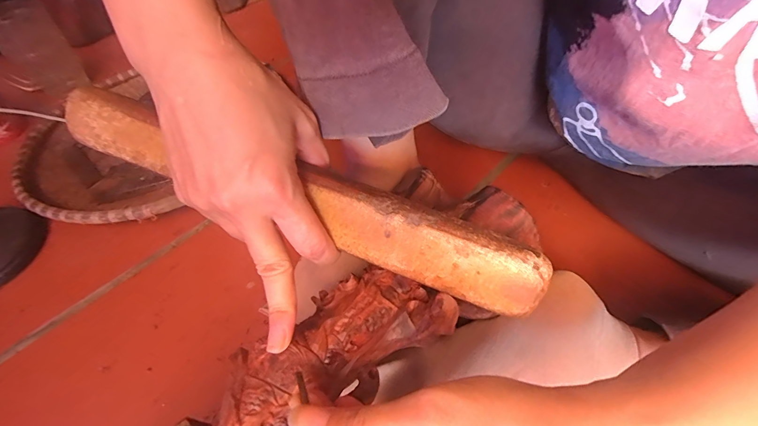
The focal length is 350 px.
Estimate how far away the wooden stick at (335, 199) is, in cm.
21.1
